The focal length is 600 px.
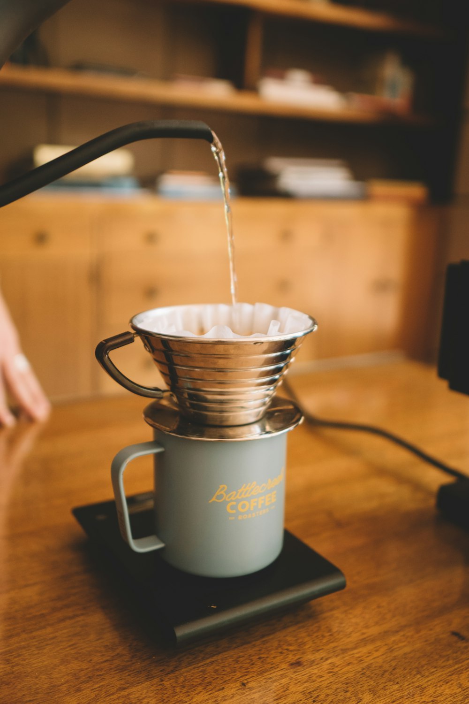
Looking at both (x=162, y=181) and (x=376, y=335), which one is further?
(x=376, y=335)

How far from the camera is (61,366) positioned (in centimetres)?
207

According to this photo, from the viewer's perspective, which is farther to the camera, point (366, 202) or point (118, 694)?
point (366, 202)

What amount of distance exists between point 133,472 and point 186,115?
217 cm

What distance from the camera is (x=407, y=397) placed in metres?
0.98

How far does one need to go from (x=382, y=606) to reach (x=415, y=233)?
2.53m

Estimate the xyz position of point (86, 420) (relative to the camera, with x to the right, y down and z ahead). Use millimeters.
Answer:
(-199, 93, 815)

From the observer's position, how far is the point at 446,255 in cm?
295

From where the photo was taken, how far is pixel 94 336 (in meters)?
2.10

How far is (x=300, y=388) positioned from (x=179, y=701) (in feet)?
2.14

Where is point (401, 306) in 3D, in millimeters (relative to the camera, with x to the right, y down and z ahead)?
(790, -216, 2855)

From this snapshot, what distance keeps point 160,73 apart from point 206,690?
8.23ft

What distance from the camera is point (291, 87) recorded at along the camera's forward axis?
2408 mm

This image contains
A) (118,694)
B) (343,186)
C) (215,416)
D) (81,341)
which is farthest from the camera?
(343,186)

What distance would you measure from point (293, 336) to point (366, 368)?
735 millimetres

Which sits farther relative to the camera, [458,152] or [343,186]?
[458,152]

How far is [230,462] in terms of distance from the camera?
44 centimetres

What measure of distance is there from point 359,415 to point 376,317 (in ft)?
6.40

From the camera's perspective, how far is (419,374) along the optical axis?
111 cm

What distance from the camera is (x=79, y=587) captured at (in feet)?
1.56

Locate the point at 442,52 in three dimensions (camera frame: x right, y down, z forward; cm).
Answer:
(103, -149, 301)

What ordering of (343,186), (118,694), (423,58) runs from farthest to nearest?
(423,58), (343,186), (118,694)

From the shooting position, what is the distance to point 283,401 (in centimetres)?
51
